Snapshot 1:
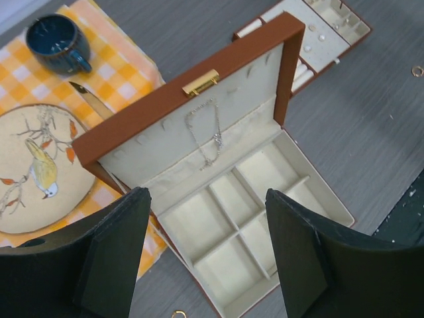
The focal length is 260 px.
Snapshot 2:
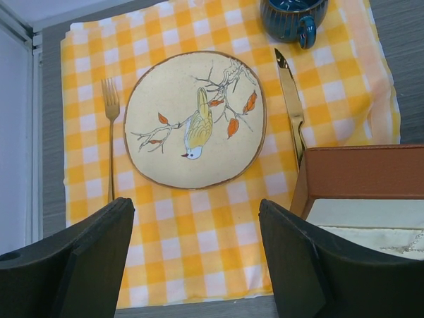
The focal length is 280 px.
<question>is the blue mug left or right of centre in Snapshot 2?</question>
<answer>Right</answer>
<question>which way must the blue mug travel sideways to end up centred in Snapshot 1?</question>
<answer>Right</answer>
